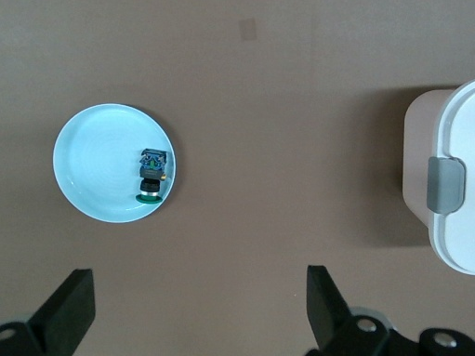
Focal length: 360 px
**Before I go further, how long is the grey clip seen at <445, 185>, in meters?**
A ruler laid along the grey clip seen at <445, 185> would read about 0.066 m.

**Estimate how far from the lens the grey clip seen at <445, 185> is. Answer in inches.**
From the viewpoint of this photo, the grey clip seen at <445, 185> is 15.8 in away.

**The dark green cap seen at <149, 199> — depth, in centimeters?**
Looking through the camera, the dark green cap seen at <149, 199> is about 54.0 cm away.

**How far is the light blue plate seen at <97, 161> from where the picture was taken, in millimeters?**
The distance from the camera to the light blue plate seen at <97, 161> is 556 mm.

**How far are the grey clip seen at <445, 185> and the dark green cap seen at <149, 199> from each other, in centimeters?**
The distance from the grey clip seen at <445, 185> to the dark green cap seen at <149, 199> is 38.9 cm.

